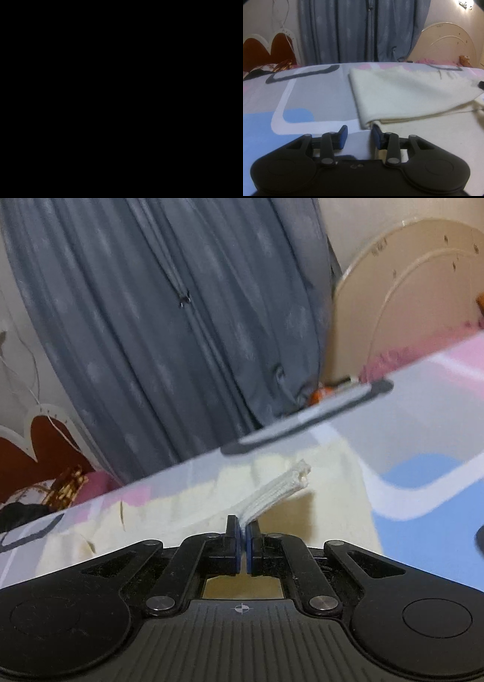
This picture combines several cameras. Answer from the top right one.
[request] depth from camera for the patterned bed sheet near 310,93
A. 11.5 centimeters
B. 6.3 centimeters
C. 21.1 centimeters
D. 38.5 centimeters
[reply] C
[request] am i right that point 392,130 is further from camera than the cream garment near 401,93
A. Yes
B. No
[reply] B
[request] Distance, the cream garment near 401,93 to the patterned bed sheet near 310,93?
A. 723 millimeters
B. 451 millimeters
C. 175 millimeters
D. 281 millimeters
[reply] C
